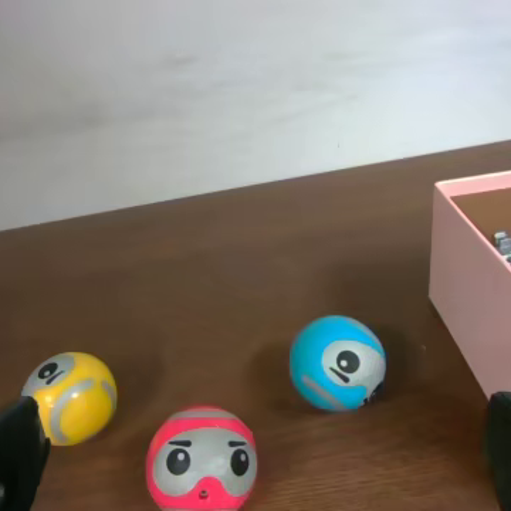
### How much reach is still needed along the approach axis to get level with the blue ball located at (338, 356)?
~5.5in

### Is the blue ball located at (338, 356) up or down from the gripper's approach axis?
down

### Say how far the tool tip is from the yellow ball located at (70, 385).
~8.7in

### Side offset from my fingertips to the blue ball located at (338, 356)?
right: 1.6in

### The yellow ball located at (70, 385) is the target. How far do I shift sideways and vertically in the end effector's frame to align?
left: 4.7in and down: 4.7in

